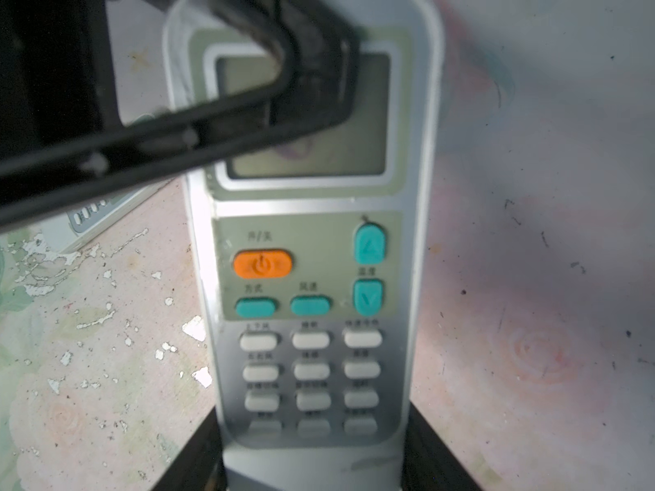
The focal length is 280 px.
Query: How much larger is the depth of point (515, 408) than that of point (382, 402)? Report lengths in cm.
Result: 11.1 cm behind.
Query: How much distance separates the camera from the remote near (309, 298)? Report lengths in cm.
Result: It's about 6.4 cm away.
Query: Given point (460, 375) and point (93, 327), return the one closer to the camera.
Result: The nearer one is point (460, 375).
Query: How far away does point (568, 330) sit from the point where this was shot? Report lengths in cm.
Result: It's roughly 18.6 cm from the lens.
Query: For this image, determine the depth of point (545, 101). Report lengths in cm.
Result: Roughly 20.4 cm.
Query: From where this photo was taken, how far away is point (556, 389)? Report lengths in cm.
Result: Close to 18.2 cm.
